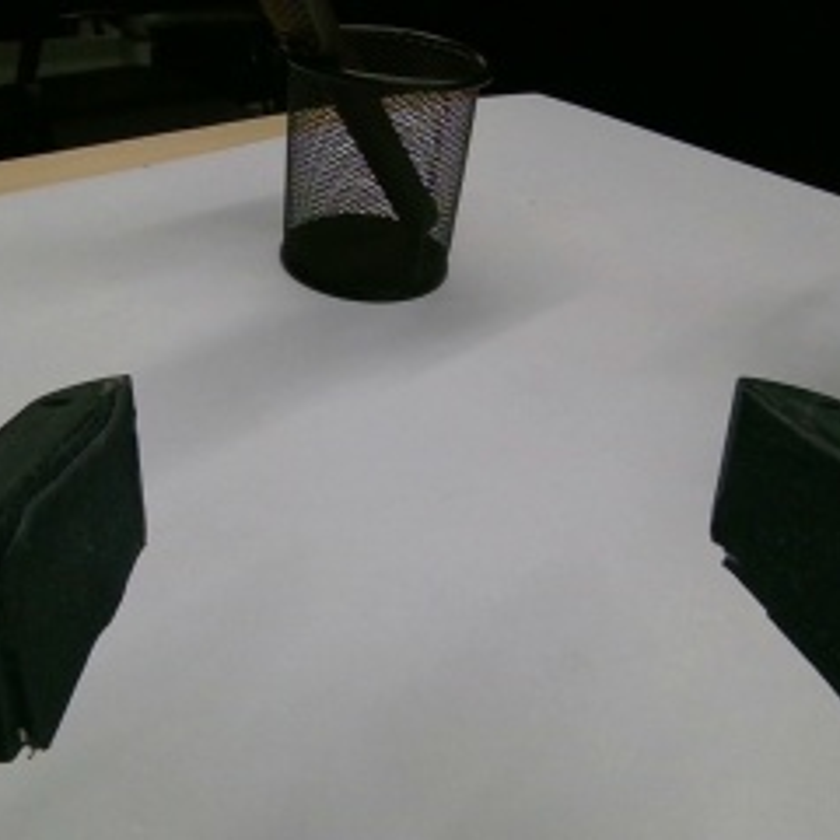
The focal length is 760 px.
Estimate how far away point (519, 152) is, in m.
0.545
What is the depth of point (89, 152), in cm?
51.1
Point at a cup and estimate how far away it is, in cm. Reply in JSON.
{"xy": [379, 110], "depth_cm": 29.6}
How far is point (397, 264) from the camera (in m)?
0.341
